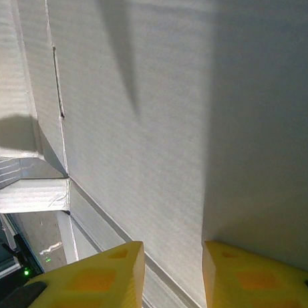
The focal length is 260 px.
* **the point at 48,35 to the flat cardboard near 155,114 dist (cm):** 9
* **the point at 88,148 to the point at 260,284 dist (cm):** 11
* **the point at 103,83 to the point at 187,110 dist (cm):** 5
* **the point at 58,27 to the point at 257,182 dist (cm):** 12
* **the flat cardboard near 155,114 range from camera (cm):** 10
